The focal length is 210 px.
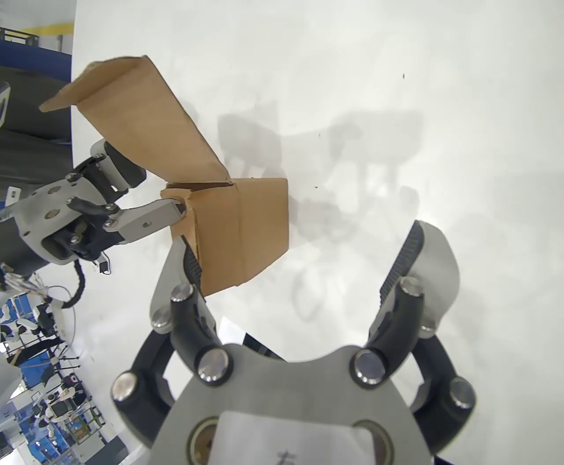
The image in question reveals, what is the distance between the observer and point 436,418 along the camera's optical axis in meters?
0.06

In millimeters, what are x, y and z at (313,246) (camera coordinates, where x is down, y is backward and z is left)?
(26, -216, -25)

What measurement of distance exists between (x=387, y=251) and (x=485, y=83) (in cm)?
13.8

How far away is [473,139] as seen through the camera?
0.476 feet

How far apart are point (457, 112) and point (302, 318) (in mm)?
237

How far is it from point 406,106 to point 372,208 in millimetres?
82

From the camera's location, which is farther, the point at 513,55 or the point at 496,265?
the point at 496,265

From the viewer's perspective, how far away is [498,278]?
0.511 ft

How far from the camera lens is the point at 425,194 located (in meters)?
0.17

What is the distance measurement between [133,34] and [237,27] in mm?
189

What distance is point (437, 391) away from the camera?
6.4 centimetres

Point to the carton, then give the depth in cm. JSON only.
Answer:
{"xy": [260, 220], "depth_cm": 18.5}

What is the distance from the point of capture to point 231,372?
5.5 cm

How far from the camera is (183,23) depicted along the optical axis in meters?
0.23

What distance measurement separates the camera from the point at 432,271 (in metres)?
0.07

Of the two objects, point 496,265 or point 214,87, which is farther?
point 214,87

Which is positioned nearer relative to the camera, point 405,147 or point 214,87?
point 405,147

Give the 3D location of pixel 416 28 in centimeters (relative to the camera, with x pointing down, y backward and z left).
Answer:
(-13.8, -14.4, -8.9)
